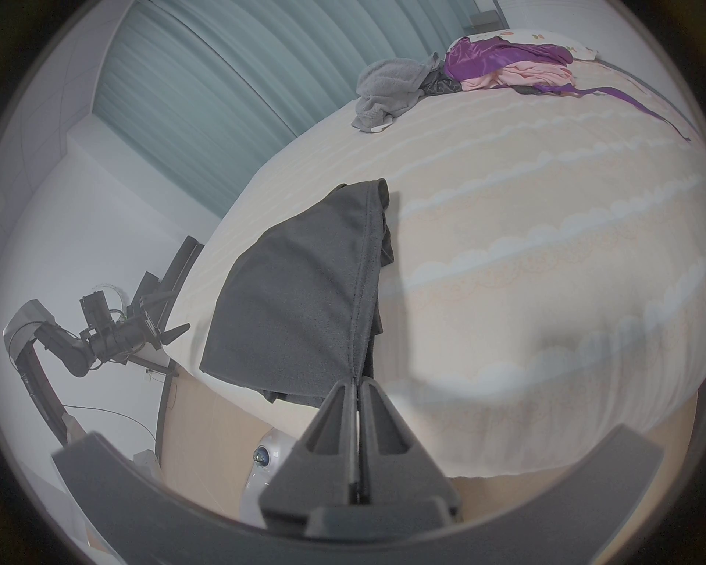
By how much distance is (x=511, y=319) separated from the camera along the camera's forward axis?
0.284 feet

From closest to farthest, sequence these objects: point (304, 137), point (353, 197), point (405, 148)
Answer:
1. point (353, 197)
2. point (405, 148)
3. point (304, 137)

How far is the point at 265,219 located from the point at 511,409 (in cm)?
49.3

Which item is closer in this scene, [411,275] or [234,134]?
[411,275]

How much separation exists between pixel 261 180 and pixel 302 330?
97.0cm

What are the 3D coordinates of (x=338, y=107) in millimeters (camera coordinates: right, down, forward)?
(-107, -1323, 1122)

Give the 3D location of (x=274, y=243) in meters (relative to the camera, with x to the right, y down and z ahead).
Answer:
(-0.098, -0.049, 0.226)

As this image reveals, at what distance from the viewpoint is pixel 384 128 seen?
31.7cm

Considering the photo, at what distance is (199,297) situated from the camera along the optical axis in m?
0.472

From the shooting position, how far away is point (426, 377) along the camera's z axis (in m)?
0.099

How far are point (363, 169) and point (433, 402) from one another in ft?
0.980

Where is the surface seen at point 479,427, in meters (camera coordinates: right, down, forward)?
(0.066, 0.076, 0.074)

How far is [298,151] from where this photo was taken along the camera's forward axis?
691 mm

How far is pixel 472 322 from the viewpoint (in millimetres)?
99

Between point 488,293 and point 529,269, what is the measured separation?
1.23 inches

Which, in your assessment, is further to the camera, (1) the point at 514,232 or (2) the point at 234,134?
(2) the point at 234,134

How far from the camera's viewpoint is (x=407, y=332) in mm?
119

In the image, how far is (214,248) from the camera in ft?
2.193

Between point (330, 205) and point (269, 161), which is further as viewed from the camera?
point (269, 161)

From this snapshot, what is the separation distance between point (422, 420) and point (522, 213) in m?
0.155

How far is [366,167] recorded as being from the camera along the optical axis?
0.263 metres

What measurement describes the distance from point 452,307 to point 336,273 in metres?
0.088

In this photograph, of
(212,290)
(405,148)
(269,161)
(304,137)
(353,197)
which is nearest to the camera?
(353,197)
